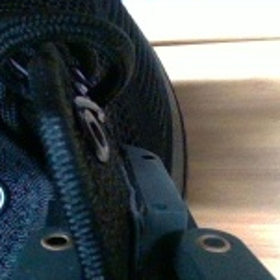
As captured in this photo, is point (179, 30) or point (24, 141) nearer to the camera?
point (24, 141)

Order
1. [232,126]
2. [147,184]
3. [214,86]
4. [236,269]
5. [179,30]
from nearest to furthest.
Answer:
[236,269] < [147,184] < [232,126] < [214,86] < [179,30]

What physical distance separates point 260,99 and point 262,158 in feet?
0.136

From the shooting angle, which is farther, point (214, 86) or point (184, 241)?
point (214, 86)

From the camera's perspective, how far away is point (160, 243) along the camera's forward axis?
0.080 metres

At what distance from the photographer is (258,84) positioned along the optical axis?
9.81 inches

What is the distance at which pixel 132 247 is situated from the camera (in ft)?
0.258

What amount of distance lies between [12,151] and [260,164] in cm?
15.0

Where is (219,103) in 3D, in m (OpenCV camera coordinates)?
(0.045, -0.021, 0.242)

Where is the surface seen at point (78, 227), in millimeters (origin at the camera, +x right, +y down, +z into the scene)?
(-11, 15, 69)

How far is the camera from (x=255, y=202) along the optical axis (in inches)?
7.89

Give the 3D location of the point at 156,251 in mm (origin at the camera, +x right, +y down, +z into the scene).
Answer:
(3, 22, 80)

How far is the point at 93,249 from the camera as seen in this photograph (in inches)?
2.67

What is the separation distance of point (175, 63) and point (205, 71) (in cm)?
1.9

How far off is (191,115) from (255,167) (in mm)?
47

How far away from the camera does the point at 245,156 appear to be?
217 millimetres

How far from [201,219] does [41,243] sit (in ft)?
0.434

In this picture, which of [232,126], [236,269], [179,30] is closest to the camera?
[236,269]

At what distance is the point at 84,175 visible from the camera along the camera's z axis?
2.80 inches

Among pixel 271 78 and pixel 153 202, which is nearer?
pixel 153 202

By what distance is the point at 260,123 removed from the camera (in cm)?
23.1

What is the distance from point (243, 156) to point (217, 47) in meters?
0.087

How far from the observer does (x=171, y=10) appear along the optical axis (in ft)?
0.990
